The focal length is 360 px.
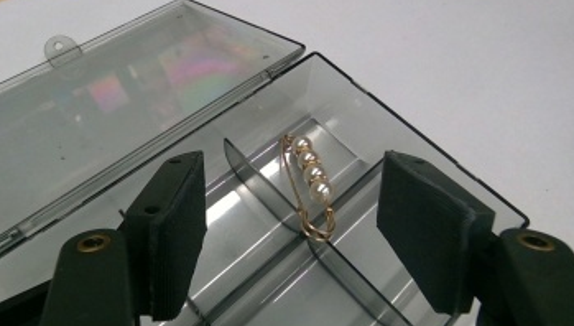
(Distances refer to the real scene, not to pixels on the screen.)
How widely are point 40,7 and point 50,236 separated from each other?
0.637ft

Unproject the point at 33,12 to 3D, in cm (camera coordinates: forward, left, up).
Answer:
(23.9, 17.4, 10.3)

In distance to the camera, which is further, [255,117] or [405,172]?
[255,117]

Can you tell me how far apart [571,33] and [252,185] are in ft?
0.92

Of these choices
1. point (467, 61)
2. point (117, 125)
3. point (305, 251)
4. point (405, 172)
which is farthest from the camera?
point (467, 61)

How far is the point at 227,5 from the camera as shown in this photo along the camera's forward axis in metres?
0.26

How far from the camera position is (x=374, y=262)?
0.17 meters

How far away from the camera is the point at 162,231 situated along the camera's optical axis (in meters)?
0.07

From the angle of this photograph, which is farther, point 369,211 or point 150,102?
point 150,102

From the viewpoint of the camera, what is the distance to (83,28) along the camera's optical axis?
23.5 cm

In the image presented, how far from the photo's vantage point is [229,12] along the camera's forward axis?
0.26 metres

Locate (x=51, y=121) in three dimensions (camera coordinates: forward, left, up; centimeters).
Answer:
(19.6, 13.3, 2.4)

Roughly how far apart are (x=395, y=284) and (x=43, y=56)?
24.7 cm

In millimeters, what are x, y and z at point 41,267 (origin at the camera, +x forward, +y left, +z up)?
(135, 98, -42)

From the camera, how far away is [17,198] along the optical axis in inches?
6.78

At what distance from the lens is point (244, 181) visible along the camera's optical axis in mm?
187

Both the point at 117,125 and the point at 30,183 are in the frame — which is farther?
the point at 117,125

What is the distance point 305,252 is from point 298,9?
0.595ft

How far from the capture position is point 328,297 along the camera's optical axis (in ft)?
0.54

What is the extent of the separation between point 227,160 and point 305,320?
8.7 cm

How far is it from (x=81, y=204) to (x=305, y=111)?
130 mm

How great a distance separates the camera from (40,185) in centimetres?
17.6

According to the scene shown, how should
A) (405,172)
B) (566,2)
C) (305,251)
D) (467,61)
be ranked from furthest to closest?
(566,2), (467,61), (305,251), (405,172)
